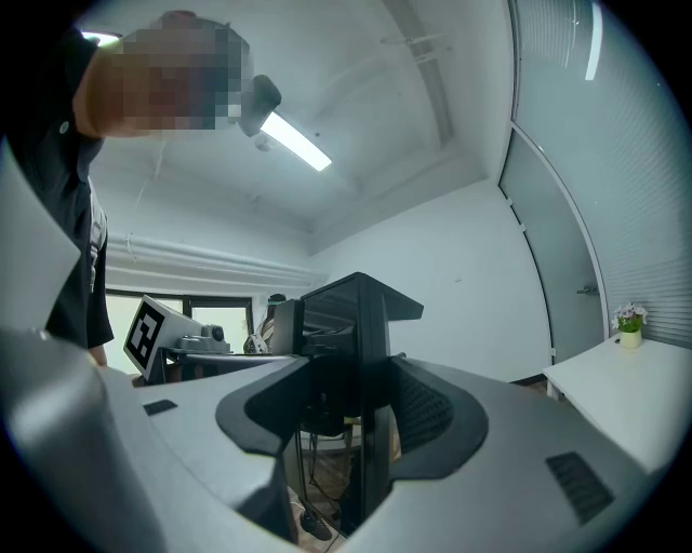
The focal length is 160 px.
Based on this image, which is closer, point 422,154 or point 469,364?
point 469,364

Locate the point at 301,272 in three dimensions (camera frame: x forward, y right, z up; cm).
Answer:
(247.0, -71.9, 4.3)

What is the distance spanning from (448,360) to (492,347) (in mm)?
526

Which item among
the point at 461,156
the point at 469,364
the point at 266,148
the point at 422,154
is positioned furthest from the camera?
the point at 422,154

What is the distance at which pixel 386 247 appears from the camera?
90.13 inches

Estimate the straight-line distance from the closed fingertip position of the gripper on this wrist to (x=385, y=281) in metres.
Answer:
2.19

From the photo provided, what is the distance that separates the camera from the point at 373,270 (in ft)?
7.75

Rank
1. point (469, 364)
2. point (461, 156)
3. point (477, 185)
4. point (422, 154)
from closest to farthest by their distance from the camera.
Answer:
point (469, 364)
point (477, 185)
point (461, 156)
point (422, 154)

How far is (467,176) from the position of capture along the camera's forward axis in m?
1.77

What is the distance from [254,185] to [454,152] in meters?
3.16

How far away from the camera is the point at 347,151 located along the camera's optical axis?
2.06m

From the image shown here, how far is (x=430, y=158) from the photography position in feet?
6.82

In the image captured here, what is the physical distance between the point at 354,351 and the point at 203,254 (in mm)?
1989

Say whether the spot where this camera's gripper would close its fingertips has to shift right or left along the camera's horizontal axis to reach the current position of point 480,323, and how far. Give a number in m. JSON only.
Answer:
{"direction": "right", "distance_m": 1.481}

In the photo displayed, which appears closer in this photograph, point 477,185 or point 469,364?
point 469,364

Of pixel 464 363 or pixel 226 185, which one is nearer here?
pixel 464 363

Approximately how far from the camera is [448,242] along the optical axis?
180.9cm

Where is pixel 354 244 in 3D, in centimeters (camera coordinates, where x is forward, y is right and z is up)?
(263.9, 10.6, 50.6)

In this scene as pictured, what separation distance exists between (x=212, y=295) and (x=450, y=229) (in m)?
3.25

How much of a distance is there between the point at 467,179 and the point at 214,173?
359.9 centimetres

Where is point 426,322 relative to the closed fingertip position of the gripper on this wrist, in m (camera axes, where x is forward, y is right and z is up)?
(1.728, 0.967, -0.519)

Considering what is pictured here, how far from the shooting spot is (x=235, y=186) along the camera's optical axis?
2.08m

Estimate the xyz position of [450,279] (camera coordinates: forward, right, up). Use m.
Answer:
(1.746, 1.214, -0.044)

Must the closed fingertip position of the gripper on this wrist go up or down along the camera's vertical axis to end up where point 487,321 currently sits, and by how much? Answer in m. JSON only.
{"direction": "down", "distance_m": 0.453}

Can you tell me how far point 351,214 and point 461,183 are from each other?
1795mm

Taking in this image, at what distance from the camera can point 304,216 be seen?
124.50 inches

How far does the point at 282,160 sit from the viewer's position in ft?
6.36
